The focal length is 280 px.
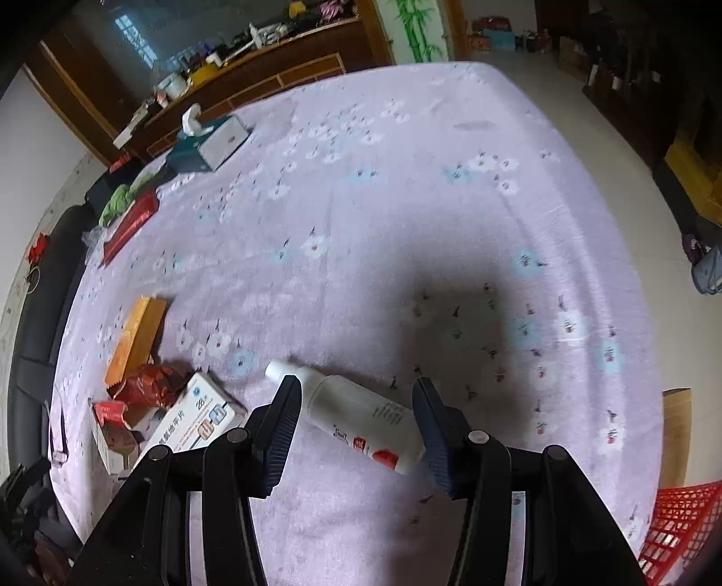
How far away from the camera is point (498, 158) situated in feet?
0.63

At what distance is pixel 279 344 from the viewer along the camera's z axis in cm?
17.9

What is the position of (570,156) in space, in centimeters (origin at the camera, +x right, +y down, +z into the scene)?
(20.5, -14.8, 17.3)

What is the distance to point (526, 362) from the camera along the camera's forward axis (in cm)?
12.9

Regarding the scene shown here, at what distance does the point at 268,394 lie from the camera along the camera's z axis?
0.17 m

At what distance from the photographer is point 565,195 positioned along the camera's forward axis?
0.16 metres

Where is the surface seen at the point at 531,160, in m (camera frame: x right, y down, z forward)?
(0.154, -0.132, 0.181)

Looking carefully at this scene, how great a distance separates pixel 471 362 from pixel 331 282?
0.10 m

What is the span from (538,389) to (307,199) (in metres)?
0.23

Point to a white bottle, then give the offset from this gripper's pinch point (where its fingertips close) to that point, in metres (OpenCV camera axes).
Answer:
(356,417), offset (-0.001, 0.010, -0.013)

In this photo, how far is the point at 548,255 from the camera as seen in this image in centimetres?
14.7

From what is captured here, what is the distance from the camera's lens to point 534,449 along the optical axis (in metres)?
0.11

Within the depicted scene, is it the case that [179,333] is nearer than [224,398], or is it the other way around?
[224,398]

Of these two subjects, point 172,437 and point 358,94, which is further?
point 358,94

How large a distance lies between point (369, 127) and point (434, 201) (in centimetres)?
14.9

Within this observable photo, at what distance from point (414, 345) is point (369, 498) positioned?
90 millimetres

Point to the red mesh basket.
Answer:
(677,522)

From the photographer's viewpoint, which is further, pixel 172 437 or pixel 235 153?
pixel 235 153

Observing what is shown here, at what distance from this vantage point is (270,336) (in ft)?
0.60
